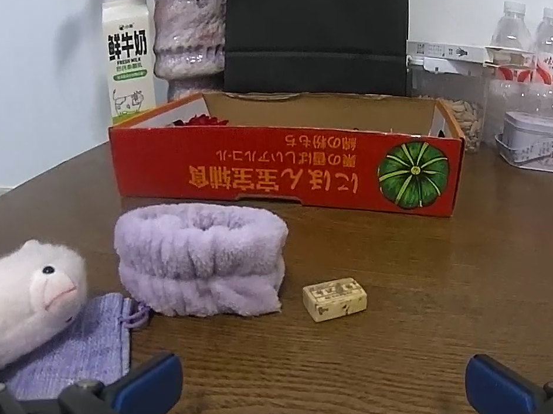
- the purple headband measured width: 6 cm
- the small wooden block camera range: 24 cm
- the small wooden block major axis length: 3 cm
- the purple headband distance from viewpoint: 21 cm
